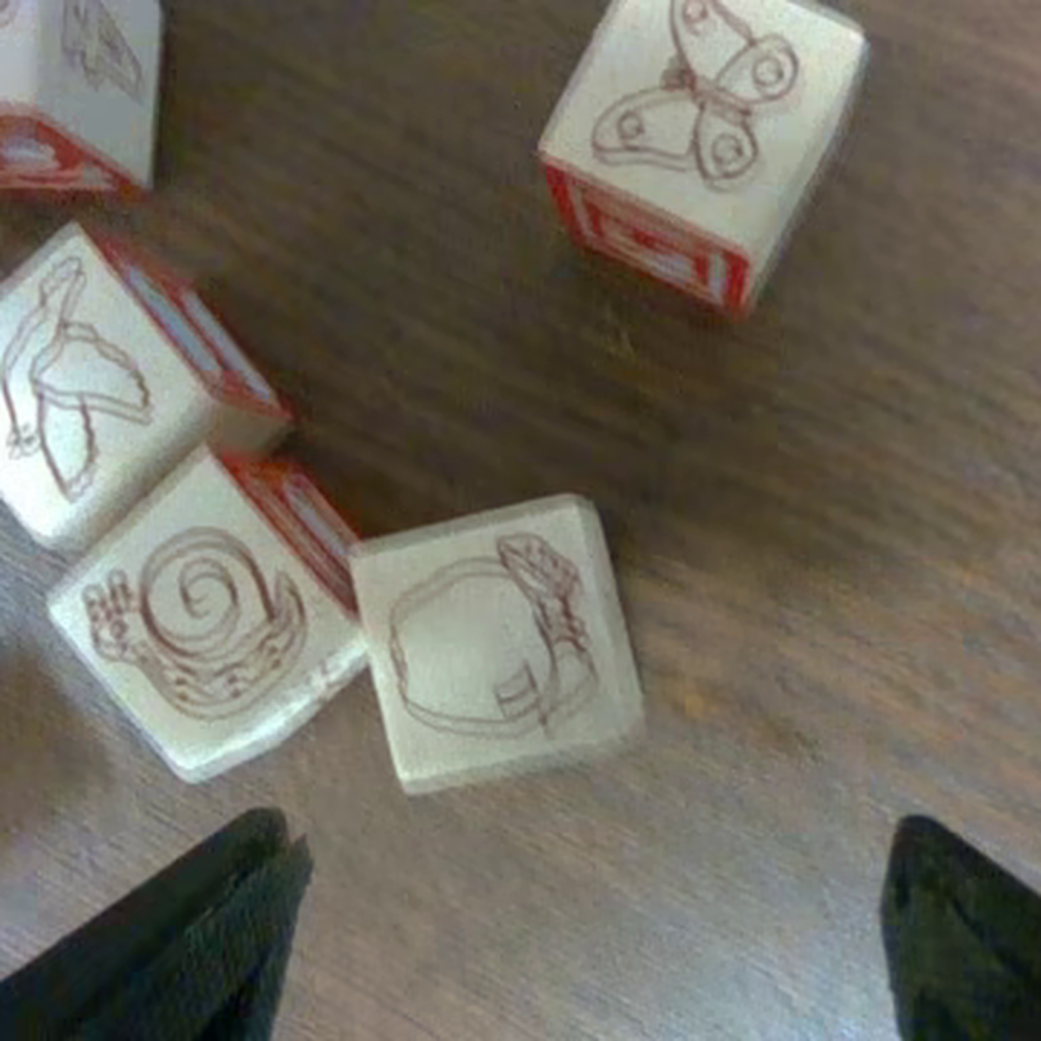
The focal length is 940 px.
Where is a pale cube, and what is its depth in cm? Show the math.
Pixel: (704, 102)
Opposite edges: (579, 67), (814, 179)
Size in pixels = √((814 - 579)² + (179 - 67)²) = 260 px
True size ≈ 3.3 cm
Depth = focal length × true size / size in pixels = 940 × 3.3 / 260 = 11.9 cm
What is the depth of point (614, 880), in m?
0.145
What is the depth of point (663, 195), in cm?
11.8
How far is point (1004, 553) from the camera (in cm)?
14.1
